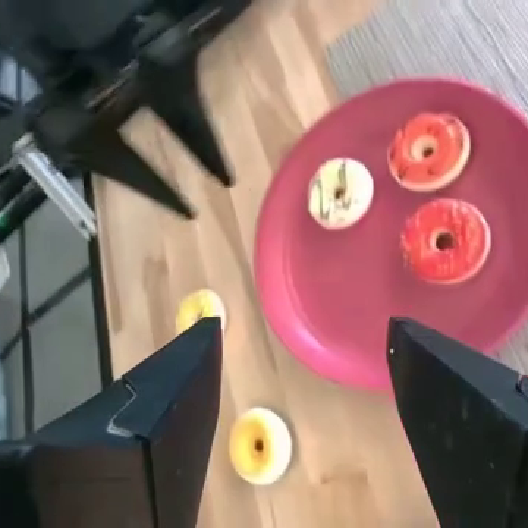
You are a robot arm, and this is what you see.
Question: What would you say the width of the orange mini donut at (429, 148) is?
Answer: The physical width of the orange mini donut at (429, 148) comes out to 0.048 m.

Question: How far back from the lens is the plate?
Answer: The camera's distance to the plate comes out to 0.329 m.

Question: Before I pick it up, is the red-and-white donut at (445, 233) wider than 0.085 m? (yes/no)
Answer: No.

